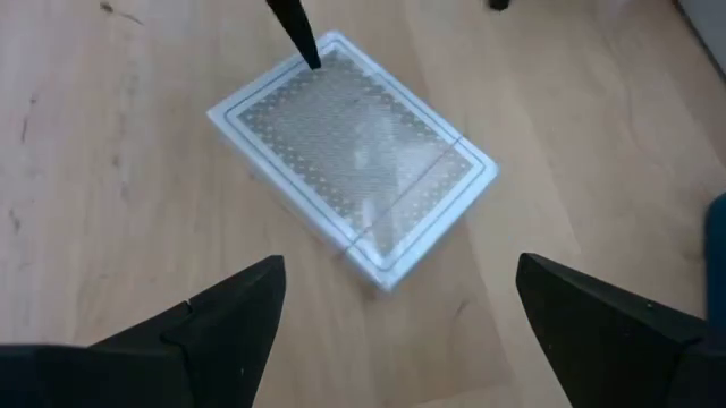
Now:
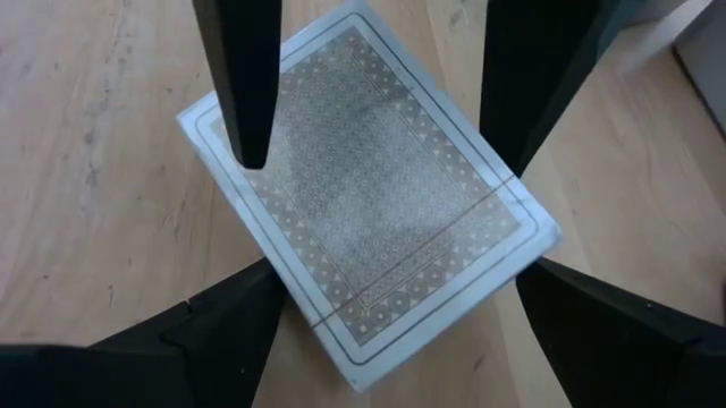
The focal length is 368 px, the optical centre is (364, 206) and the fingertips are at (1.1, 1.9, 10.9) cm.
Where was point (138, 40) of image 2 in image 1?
[142, 69]
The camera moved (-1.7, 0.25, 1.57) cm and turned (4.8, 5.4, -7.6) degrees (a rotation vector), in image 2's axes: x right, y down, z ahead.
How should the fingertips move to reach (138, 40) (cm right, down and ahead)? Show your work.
Match in image 1: (142, 69)
Lens distortion: small
Corrected for the turn = (142, 69) rotated by (-4.8, -5.4, 7.6) degrees = (119, 65)
Parallax in y = 65 − 40 = 25 px
Pixels from centre = 65 − 206 = -141 px
Depth = (focal length × move down − pixels from centre × move ahead) ÷ parallax = (368 × 0.25 − (-141) × 1.57) ÷ 25 = (92 − (-221.37)) ÷ 25 = 313.37 ÷ 25 = 12.5 cm
Right of the camera = (x − centre x) × depth ÷ focal length = (138 − 364) × 12.5 ÷ 368 = -7.7 cm
Down from the camera = (y − centre y) × depth ÷ focal length = (40 − 206) × 12.5 ÷ 368 = -5.6 cm
Offset = (right, down, depth) − fingertips = (-7.7, -5.6, 12.5) − (1.1, 1.9, 10.9) = (-8.8, -7.5, 1.6) cm
Is that point where the fingertips would close? no
